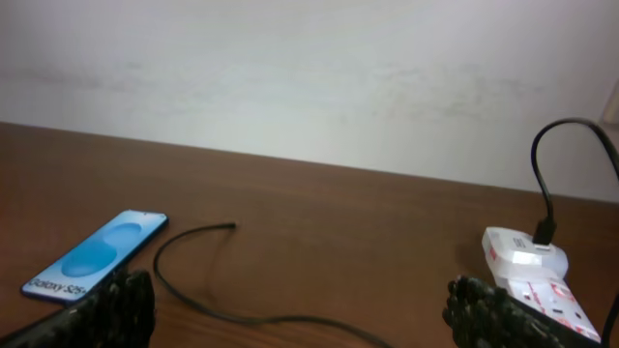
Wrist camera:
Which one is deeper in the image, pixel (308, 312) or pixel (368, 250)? Pixel (368, 250)
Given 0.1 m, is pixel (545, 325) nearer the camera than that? Yes
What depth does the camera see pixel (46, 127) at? 0.793 m
